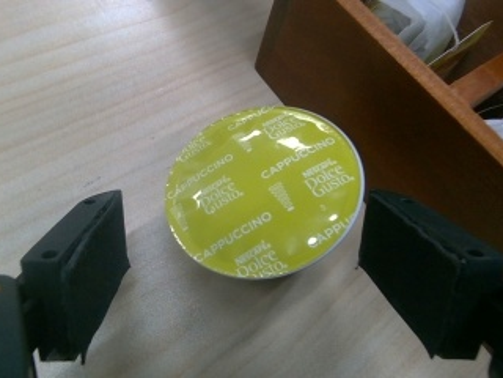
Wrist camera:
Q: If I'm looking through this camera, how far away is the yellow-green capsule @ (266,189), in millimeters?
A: 85 millimeters
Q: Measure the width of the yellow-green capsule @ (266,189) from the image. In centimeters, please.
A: 5 centimeters
